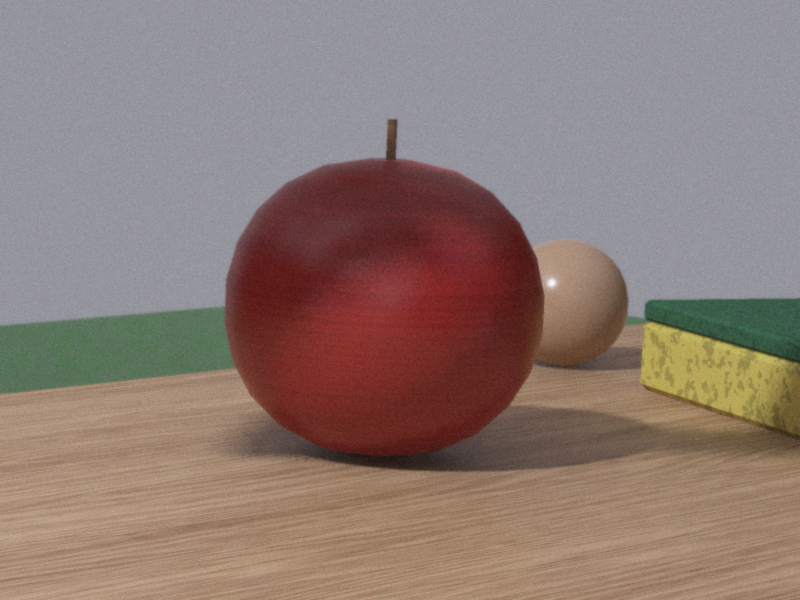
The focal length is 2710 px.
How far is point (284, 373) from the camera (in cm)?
65.9
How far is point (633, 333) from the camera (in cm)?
94.0
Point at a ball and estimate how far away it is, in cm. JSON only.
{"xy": [579, 302], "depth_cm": 83.4}
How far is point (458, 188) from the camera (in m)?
0.668
